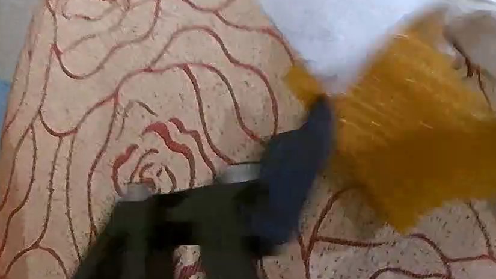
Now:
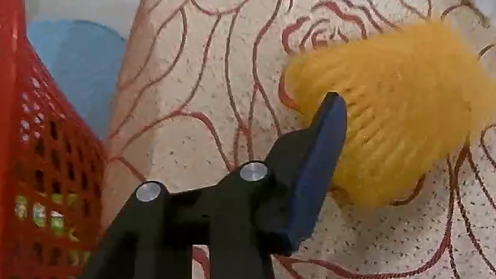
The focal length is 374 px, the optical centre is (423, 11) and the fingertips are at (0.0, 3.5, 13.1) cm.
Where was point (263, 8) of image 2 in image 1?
[98, 130]
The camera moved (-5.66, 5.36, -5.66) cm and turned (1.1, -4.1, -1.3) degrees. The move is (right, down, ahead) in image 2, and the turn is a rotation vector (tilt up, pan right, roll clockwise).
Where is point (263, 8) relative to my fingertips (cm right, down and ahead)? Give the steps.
Same point in image 1: (98, 130)
Lens distortion: too large to triangulate
Estimated depth ~ 17.7 cm
Right of the camera ~ -8.1 cm
Down from the camera ~ -0.2 cm
From the fingertips = (right, down, depth) - fingertips = (-8.1, -0.2, 17.7) - (0.0, 3.5, 13.1) = (-8.1, -3.7, 4.6) cm
Between the fingers? no
